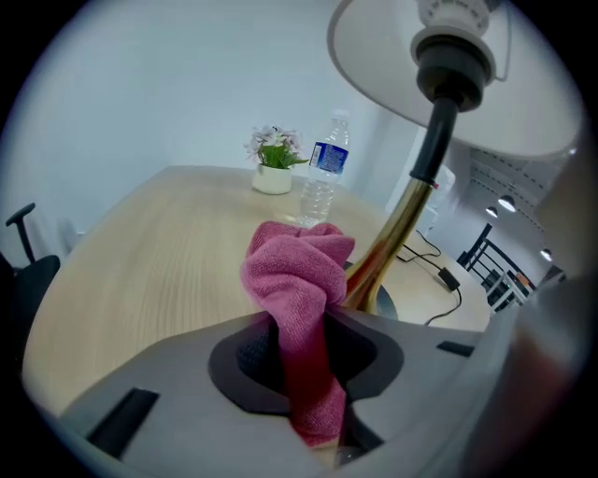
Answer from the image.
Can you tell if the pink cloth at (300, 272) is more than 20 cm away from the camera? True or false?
false

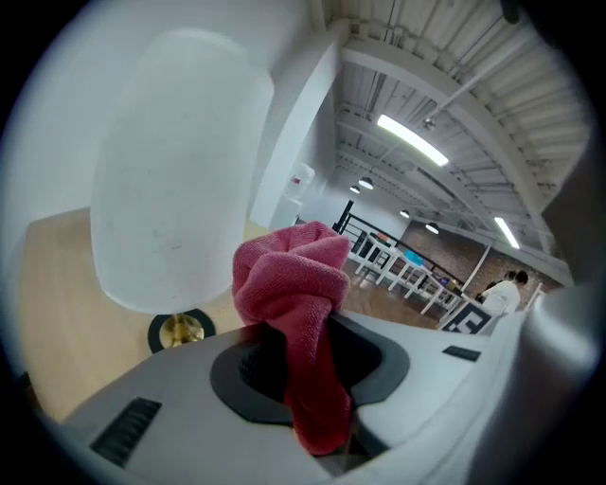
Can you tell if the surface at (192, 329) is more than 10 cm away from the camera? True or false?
true

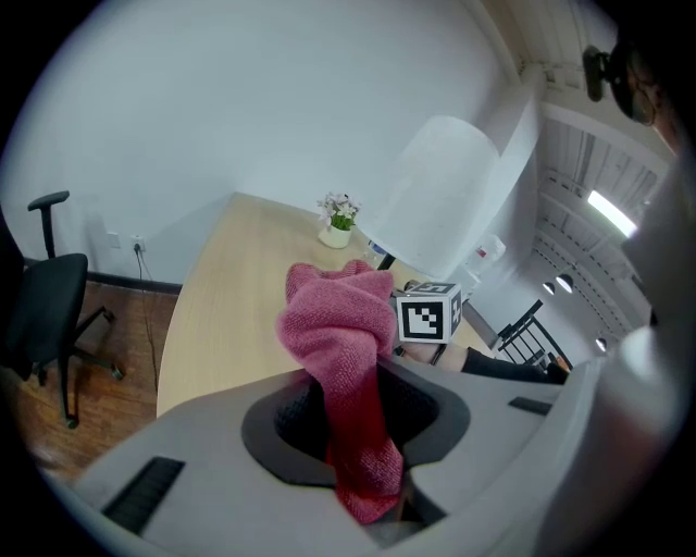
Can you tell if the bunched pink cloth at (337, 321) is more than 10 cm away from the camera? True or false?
false

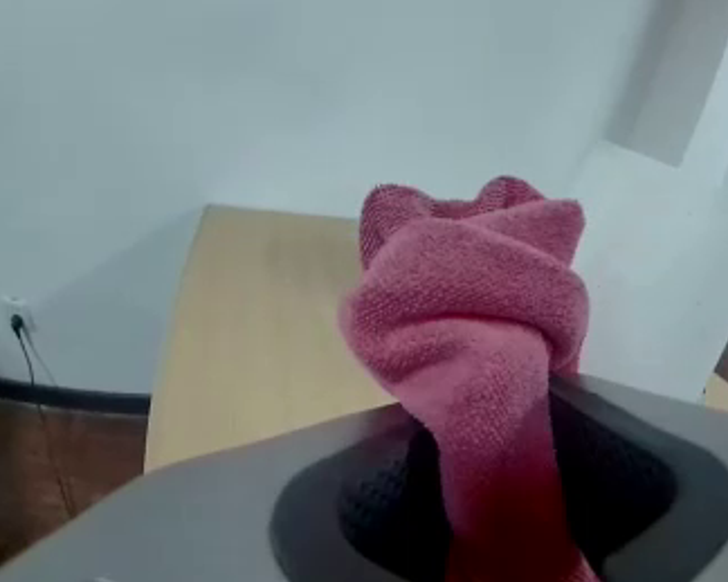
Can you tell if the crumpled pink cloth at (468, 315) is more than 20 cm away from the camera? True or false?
false

